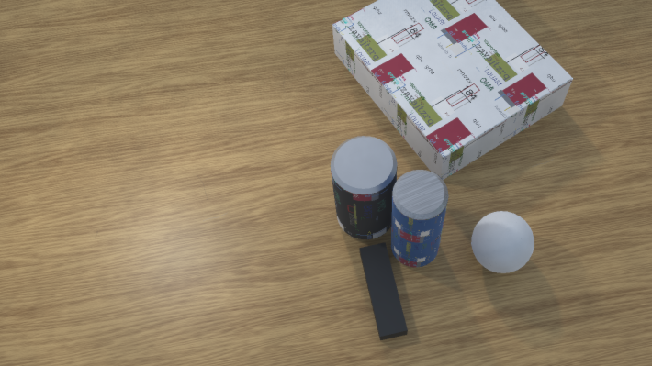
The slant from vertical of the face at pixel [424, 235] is 0°.
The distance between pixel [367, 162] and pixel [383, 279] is 135 mm.
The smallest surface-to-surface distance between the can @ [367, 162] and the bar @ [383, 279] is 11 mm.
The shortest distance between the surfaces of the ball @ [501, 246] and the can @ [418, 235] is 33 mm.
